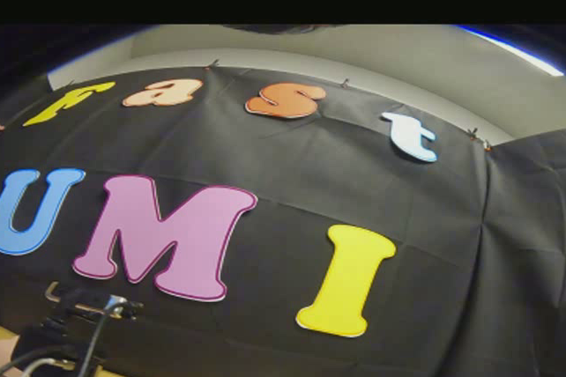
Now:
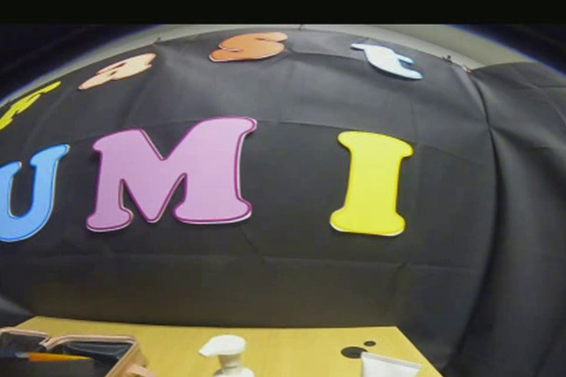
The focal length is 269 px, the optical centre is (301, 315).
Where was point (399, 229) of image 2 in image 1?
[360, 331]
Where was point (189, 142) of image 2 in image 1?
[189, 208]
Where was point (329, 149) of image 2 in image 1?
[316, 240]
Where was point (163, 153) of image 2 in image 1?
[163, 213]
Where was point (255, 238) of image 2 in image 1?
[222, 319]
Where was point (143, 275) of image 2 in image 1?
[114, 323]
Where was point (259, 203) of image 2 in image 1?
[235, 287]
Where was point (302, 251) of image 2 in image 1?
[263, 339]
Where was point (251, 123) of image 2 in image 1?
[252, 200]
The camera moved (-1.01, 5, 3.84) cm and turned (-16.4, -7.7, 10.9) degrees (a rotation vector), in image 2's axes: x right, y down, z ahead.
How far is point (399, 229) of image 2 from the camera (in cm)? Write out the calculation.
Match in image 1: (360, 331)
Lens distortion: too large to triangulate
Depth ≈ 51.6 cm
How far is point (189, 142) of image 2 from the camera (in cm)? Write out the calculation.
Match in image 1: (189, 208)
Lens distortion: too large to triangulate
Depth ≈ 37.2 cm
